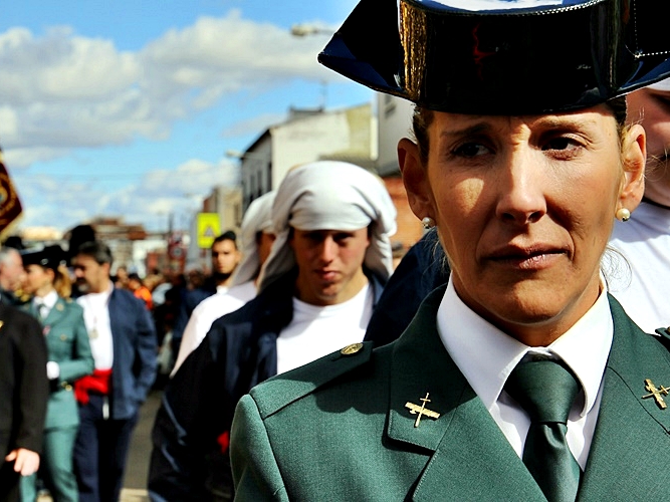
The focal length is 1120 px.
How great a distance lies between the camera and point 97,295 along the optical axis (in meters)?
9.49

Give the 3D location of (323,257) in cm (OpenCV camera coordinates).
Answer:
(-4, 2, 416)

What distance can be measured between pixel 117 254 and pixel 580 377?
74.1 meters

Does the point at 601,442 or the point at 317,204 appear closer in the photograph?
the point at 601,442

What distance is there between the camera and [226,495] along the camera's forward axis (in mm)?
4074

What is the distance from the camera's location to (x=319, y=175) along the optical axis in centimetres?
428

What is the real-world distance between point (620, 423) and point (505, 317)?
236 millimetres

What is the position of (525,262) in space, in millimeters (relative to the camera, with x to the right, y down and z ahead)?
(282, 17, 1656)

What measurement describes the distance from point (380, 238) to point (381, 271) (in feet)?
0.43

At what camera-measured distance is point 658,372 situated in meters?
1.79

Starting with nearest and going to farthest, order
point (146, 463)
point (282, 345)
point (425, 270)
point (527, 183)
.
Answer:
point (527, 183)
point (425, 270)
point (282, 345)
point (146, 463)

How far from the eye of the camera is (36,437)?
286 inches

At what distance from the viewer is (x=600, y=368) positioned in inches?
69.6

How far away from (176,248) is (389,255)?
210 ft

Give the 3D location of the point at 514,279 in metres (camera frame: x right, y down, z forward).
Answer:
(0.27, 0.04, 1.67)

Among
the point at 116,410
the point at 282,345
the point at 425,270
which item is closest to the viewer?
the point at 425,270

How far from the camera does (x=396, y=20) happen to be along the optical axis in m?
1.96

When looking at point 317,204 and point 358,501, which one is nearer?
point 358,501

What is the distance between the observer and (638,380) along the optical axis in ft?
5.79

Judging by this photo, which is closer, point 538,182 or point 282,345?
point 538,182

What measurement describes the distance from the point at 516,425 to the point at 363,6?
77cm

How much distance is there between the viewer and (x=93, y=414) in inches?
344

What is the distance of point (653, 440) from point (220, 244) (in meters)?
7.88
